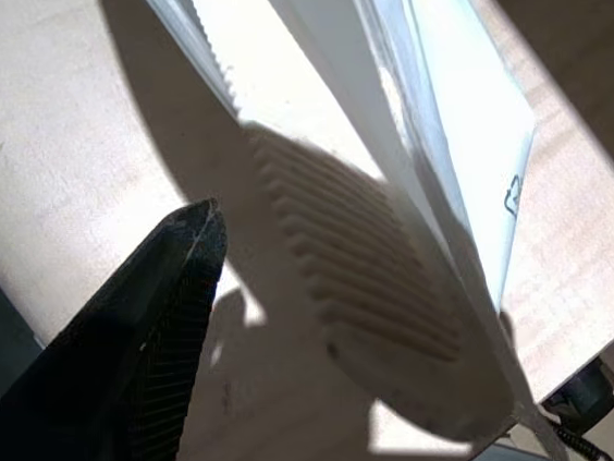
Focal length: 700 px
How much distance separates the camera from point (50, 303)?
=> approximately 0.250 m
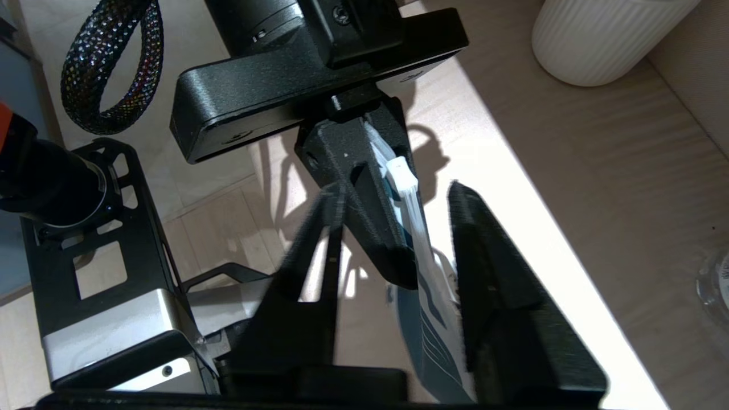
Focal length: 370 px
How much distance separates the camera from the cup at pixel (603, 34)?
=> approximately 0.266 m
